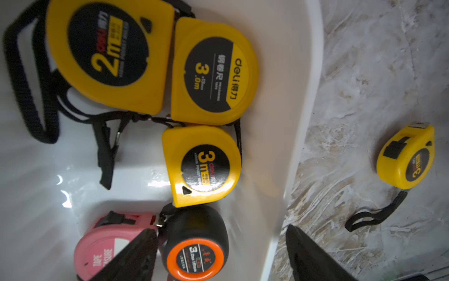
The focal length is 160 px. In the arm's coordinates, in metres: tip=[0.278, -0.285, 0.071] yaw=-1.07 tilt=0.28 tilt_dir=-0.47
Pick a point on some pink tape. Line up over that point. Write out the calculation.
Pink tape: pixel (106, 242)
Where the gripper would land: (213, 203)
Error right in the picture ≈ -0.083 m
Error up in the picture ≈ -0.027 m
Picture right, in the arm's axes = (cos(yaw), sin(yaw)) = (cos(-1.07), sin(-1.07)) = (0.480, -0.877)
Picture up, in the arm's axes = (-sin(yaw), cos(yaw)) = (0.877, 0.480)
Move = error right · picture right + error up · picture up = -0.083 · (0.480, -0.877) + (-0.027) · (0.877, 0.480) = (-0.064, 0.060) m
New position = tip + move = (0.278, -0.285) + (-0.064, 0.060) = (0.214, -0.225) m
Length of the move = √((-0.064)² + 0.060²) = 0.088 m
Lined up before moving (within 0.02 m)? 0.088 ≥ 0.02, so no
